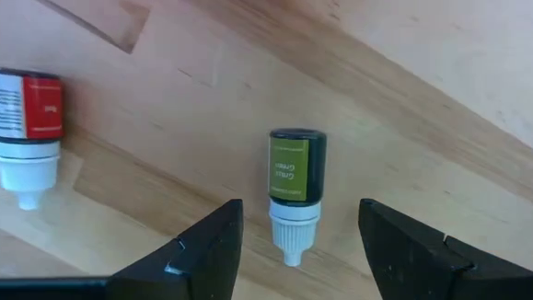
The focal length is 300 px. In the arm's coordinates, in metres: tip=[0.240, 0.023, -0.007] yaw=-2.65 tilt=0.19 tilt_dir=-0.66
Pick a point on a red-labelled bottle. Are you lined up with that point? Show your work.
Red-labelled bottle: pixel (26, 109)
Spot straight below the gripper: (308, 215)
Error right in the image ≈ -0.090 m
Error up in the image ≈ 0.038 m
Image right, in the arm's axes = (cos(yaw), sin(yaw)) = (cos(-2.65), sin(-2.65)) = (-0.882, -0.472)
Image up, in the arm's axes = (-sin(yaw), cos(yaw)) = (0.472, -0.882)
Move = error right * image right + error up * image up = -0.090 * (-0.882, -0.472) + 0.038 * (0.472, -0.882) = (0.097, 0.009) m
Goal = tip + move = (0.240, 0.023) + (0.097, 0.009) = (0.337, 0.032) m
Distance to move = sqrt(0.097^2 + 0.009^2) = 0.097 m
Lined up (within 0.02 m)? 0.097 >= 0.02, so no
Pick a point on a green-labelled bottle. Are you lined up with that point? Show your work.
Green-labelled bottle: pixel (296, 175)
Spot straight below the gripper: (308, 215)
Error right in the image ≈ -0.005 m
Error up in the image ≈ 0.018 m
Image right, in the arm's axes = (cos(yaw), sin(yaw)) = (cos(-2.65), sin(-2.65)) = (-0.882, -0.472)
Image up, in the arm's axes = (-sin(yaw), cos(yaw)) = (0.472, -0.882)
Move = error right * image right + error up * image up = -0.005 * (-0.882, -0.472) + 0.018 * (0.472, -0.882) = (0.013, -0.014) m
Goal = tip + move = (0.240, 0.023) + (0.013, -0.014) = (0.253, 0.009) m
Distance to move = sqrt(0.013^2 + (-0.014)^2) = 0.019 m
Lined up (within 0.02 m)? 0.019 < 0.02, so yes
